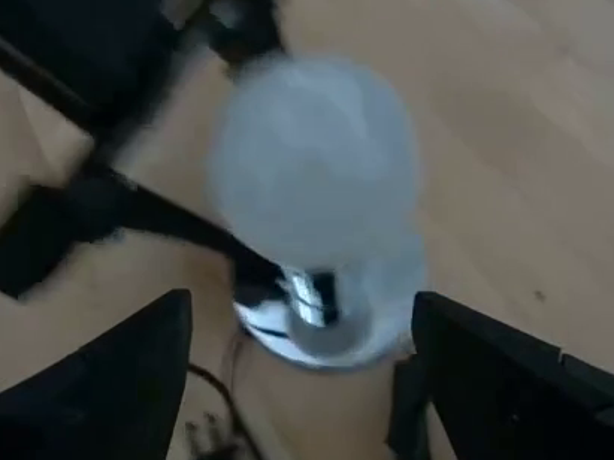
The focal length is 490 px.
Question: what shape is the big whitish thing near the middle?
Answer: round, like a ball

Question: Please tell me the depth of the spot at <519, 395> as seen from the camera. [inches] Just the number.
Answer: 3

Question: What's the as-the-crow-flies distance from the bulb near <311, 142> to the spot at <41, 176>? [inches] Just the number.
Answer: 10

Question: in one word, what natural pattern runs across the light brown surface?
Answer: grain

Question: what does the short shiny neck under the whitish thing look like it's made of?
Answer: shiny chrome-like metal

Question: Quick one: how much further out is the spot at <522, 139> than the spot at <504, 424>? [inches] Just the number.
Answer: 8

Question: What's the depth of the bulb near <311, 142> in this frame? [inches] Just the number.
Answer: 5

